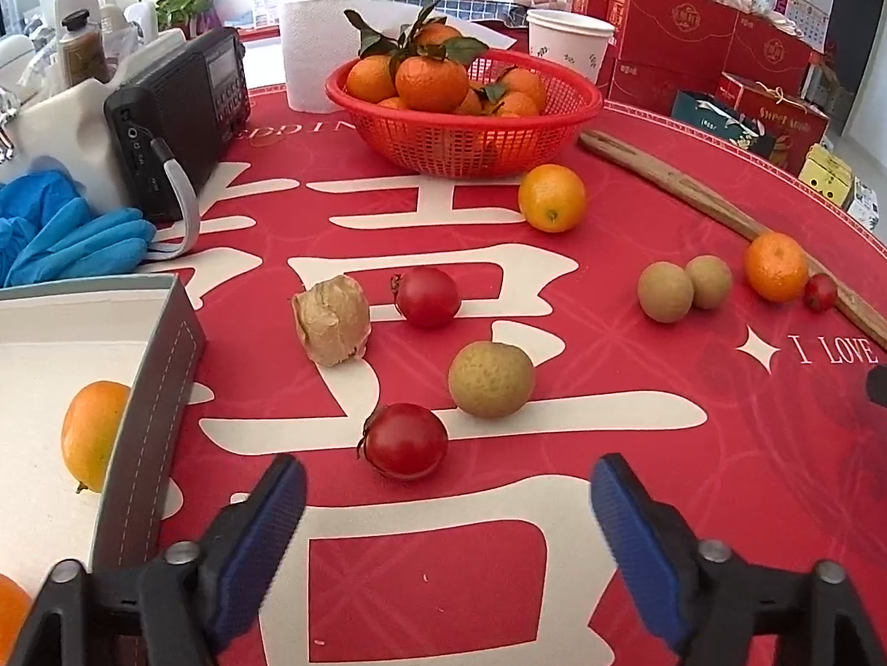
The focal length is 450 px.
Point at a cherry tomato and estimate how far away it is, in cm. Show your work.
Pixel: (404, 439)
Opposite edges: (364, 429), (445, 455)
Size in pixels = sqrt((445 - 364)^2 + (455 - 429)^2) = 85 px
True size: about 2.4 cm
Depth = focal length * true size / size in pixels = 450 * 2.4 / 85 = 12.7 cm
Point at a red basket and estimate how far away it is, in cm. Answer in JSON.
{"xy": [448, 146], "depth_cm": 21.1}
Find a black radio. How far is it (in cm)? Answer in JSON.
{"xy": [189, 100], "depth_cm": 20.0}
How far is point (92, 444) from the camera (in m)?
0.099
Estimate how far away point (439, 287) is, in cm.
16.2
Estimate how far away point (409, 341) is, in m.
0.168
